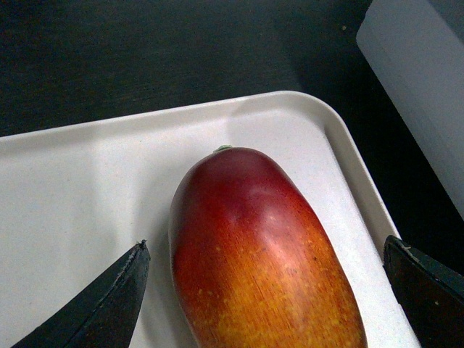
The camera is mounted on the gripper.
### Starting at the dark red mango in the picture, would you move down or up to reach the beige tray at (87,181)?
A) up
B) down
A

### Quick one: in the image, is the beige tray at (87,181) right of the dark red mango or left of it?
A) left
B) right
A

### If the dark red mango stays put, does the beige tray at (87,181) need a nudge closer to the camera or farther from the camera to meet it?
A) closer
B) farther
A

